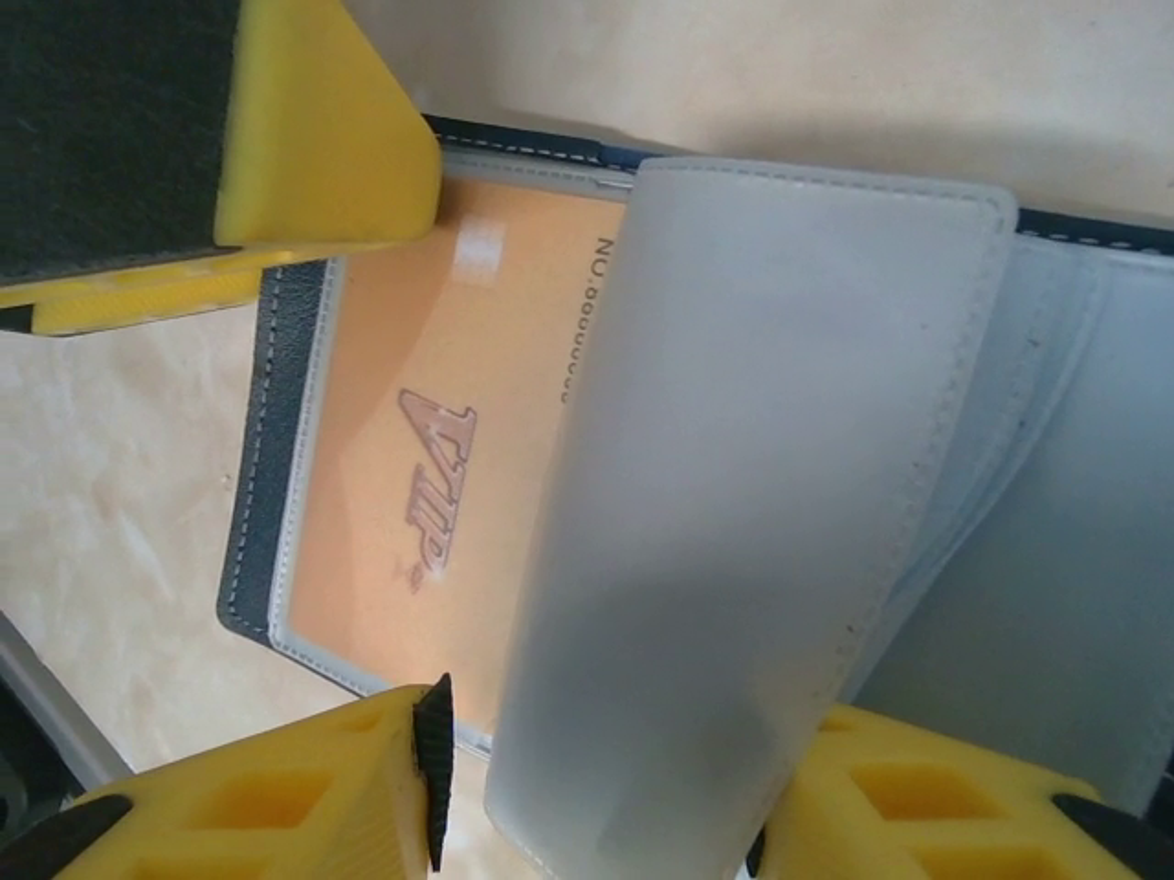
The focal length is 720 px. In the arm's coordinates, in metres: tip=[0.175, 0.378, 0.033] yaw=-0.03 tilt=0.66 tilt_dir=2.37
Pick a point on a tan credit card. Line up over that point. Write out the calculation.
Tan credit card: pixel (463, 329)
Going straight down, the gripper lands at: (592, 720)
Gap right in the picture ≈ -0.030 m
Gap up in the picture ≈ 0.054 m
Picture right, in the arm's axes = (cos(yaw), sin(yaw)) = (cos(-0.03), sin(-0.03)) = (1.000, -0.030)
Picture up, in the arm's axes = (-sin(yaw), cos(yaw)) = (0.030, 1.000)
Move = gap right × picture right + gap up × picture up = -0.030 × (1.000, -0.030) + 0.054 × (0.030, 1.000) = (-0.028, 0.055) m
Goal = tip + move = (0.175, 0.378) + (-0.028, 0.055) = (0.147, 0.433) m
Distance to move = √((-0.028)² + 0.055²) = 0.062 m
Lined up to begin with (within 0.02 m)? 0.062 ≥ 0.02, so no
